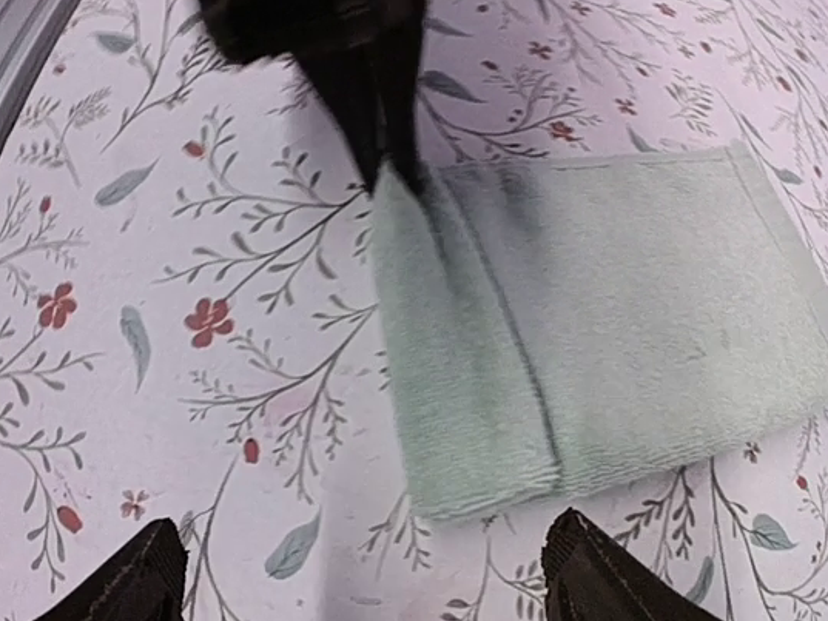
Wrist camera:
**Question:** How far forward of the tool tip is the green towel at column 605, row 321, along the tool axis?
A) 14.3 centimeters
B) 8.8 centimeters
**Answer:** B

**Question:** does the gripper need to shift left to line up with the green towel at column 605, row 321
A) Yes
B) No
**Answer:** B

